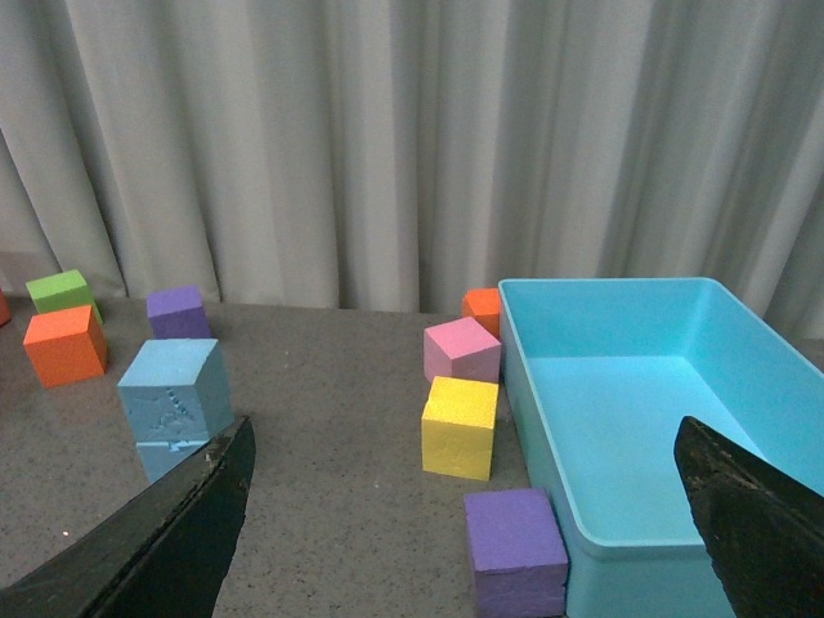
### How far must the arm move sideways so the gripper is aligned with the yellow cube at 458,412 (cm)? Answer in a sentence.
Measured left/right from the fingertips, the yellow cube at 458,412 sits 2.9 centimetres to the right.

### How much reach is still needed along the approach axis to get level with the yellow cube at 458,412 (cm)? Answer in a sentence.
In the gripper's forward direction, the gap from the tips to the yellow cube at 458,412 measures 25.1 centimetres.

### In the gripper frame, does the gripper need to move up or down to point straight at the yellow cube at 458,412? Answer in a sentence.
In the end effector's frame, the vertical direction toward the yellow cube at 458,412 is down.

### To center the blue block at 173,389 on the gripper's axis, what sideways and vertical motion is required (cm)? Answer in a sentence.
The sideways and vertical offset from the gripper's axis to the blue block at 173,389 is 18.5 centimetres to the left and 16.6 centimetres down.

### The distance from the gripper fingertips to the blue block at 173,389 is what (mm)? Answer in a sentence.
From the fingertips, the distance to the blue block at 173,389 comes to 333 millimetres.

